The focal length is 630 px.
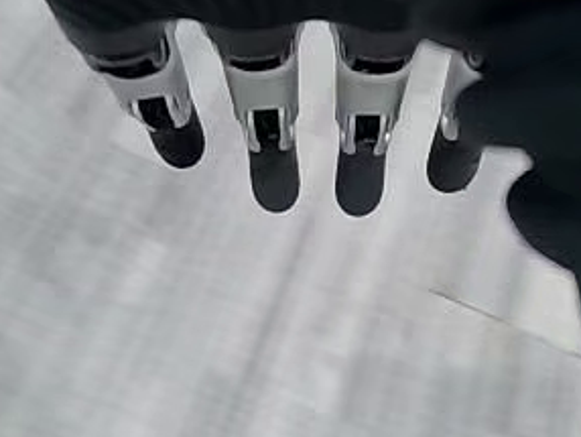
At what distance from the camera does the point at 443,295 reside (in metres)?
0.66

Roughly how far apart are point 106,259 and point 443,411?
1.183 feet

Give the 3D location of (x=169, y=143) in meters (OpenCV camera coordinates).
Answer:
(-0.032, -0.019, 0.173)

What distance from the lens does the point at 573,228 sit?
0.202ft

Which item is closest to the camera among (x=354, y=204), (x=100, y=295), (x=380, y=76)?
(x=380, y=76)

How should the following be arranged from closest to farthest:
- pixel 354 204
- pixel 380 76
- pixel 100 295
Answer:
pixel 380 76 → pixel 354 204 → pixel 100 295

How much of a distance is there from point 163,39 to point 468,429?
1.871ft

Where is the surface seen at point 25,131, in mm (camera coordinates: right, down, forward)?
(-258, -83, 649)

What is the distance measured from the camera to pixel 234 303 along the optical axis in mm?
610

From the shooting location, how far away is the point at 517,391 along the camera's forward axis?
0.63 metres

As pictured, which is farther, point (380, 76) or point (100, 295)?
point (100, 295)

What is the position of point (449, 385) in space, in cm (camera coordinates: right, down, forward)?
(16.3, 16.9, 61.5)

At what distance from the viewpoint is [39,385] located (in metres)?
0.55

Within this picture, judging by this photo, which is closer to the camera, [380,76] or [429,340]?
[380,76]

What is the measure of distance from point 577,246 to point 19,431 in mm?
561

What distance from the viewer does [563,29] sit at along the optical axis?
53 millimetres

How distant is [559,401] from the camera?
63.2cm

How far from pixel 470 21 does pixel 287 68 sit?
84mm

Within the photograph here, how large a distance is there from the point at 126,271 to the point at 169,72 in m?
0.49

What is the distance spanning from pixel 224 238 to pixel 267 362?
0.437ft

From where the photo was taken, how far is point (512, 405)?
62.0cm

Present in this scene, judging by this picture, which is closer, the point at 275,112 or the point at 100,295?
the point at 275,112

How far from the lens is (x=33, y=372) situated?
1.809 ft
